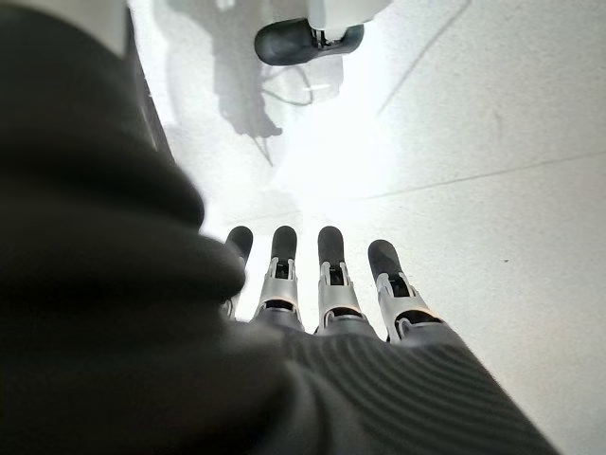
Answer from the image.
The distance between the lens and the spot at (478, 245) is 55 cm.
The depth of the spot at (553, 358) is 62 cm.
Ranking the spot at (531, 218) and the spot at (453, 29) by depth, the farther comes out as the spot at (531, 218).
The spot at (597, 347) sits 60 cm from the camera.
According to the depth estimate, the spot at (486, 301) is 59 cm from the camera.
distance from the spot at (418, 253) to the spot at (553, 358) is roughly 42 cm
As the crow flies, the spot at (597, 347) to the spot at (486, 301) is 30 cm.
